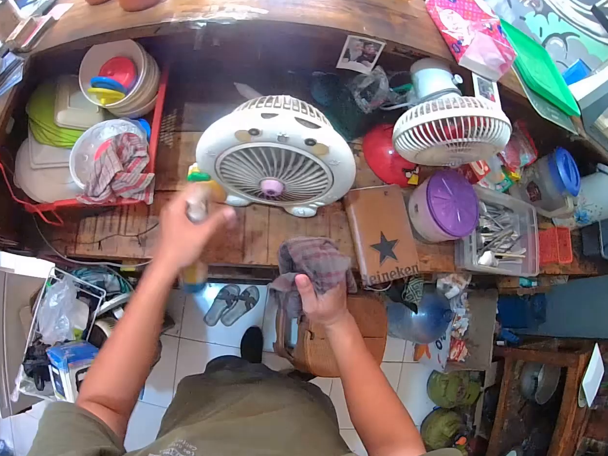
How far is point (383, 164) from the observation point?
0.67m

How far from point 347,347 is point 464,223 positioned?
1.183 feet

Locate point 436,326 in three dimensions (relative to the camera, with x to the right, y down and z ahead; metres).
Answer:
(0.595, 0.413, 1.175)

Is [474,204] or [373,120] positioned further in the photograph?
[373,120]

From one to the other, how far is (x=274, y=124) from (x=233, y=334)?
4.139 ft

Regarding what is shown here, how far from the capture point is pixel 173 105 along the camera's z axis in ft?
2.06

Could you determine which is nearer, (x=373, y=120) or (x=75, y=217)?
(x=75, y=217)

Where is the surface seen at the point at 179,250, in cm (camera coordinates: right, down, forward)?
(-16.8, 2.9, 38.0)

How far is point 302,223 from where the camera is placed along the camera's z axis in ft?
2.04

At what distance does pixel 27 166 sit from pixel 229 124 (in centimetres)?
43.1

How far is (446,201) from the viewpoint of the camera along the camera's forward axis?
56.3cm

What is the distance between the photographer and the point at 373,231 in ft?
2.05

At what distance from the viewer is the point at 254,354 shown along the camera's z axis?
1.37 metres

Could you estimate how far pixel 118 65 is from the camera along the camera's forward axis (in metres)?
0.44

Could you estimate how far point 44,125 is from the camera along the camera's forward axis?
0.40 meters

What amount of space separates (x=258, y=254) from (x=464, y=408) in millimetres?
1571

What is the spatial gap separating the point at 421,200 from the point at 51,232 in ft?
2.69

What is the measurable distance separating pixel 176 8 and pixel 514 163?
830 mm

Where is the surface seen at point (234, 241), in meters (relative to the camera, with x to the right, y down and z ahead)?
(-0.139, 0.026, 0.591)

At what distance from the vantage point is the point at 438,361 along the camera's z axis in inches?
52.61
